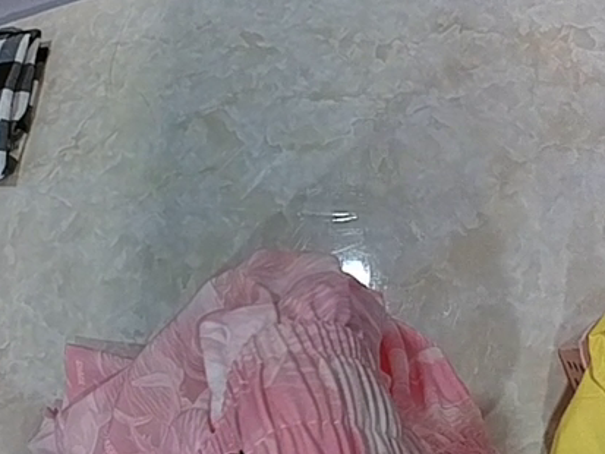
Does the spot at pixel <413, 453> appear closer to the camera than the spot at pixel <550, 37> in this picture? Yes or no?
Answer:
Yes.
depth from camera for the spot at pixel <314, 371>
Answer:
109 millimetres.
What is the depth value of the spot at pixel <271, 68>?
Answer:
468 millimetres.
